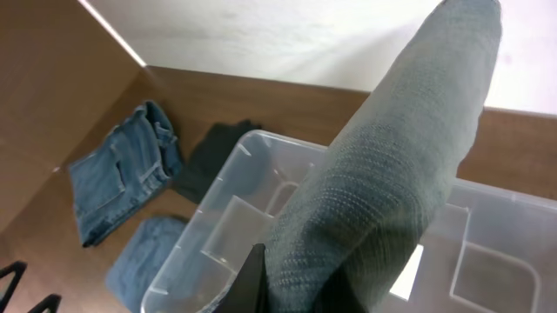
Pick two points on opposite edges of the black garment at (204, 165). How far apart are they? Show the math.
Real size ≈ 19.5 cm
Opposite edges: (181, 194), (241, 121)
Size in pixels = √((241 − 181)² + (194 − 121)²) = 94 px
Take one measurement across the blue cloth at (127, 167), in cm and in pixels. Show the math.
Real size ≈ 29.3 cm
Opposite edges: (75, 212), (172, 129)
Size in pixels = √((172 − 75)² + (212 − 129)²) = 128 px
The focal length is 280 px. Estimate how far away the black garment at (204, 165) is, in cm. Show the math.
Distance = focal length × real size ÷ size in pixels = 280 × 19.5 ÷ 94 = 58.1 cm
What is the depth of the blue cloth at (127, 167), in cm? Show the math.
Distance = focal length × real size ÷ size in pixels = 280 × 29.3 ÷ 128 = 64.1 cm
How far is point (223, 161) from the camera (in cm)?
56.6
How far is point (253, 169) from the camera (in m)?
0.43
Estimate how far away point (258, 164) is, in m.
0.43
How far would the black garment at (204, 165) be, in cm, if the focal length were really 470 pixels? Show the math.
Distance = focal length × real size ÷ size in pixels = 470 × 19.5 ÷ 94 = 97.5 cm
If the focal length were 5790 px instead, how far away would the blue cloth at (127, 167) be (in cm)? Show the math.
Distance = focal length × real size ÷ size in pixels = 5790 × 29.3 ÷ 128 = 1325.4 cm
